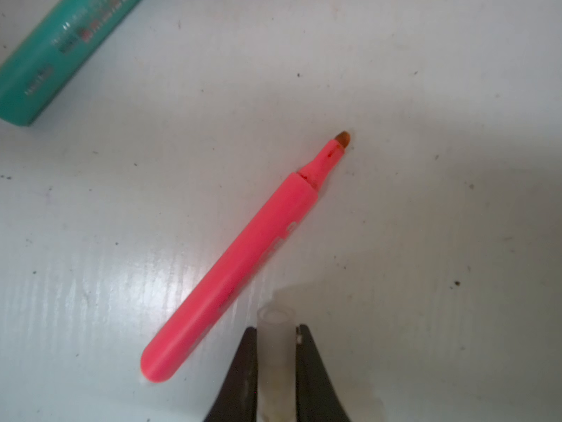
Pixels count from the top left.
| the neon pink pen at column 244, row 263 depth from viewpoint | 9 centimetres |
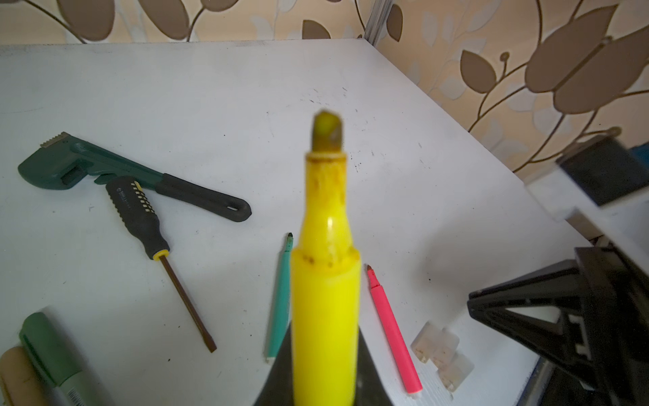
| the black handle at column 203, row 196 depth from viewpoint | 26 centimetres |
